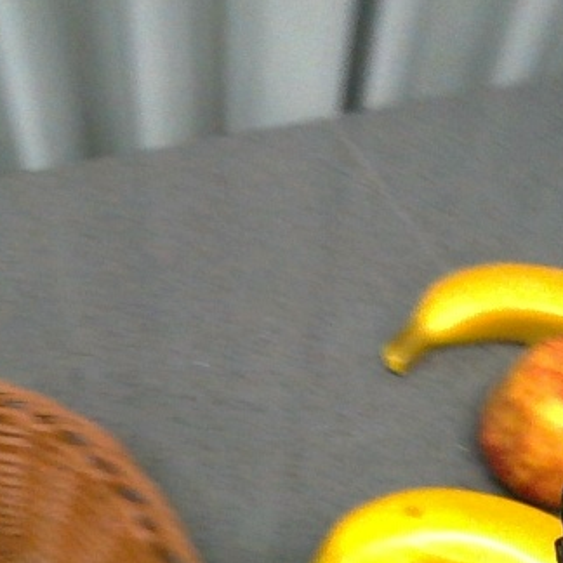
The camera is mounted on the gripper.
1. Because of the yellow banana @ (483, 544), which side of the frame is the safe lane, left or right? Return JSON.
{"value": "left"}
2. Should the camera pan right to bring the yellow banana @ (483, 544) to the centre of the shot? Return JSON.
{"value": "yes"}
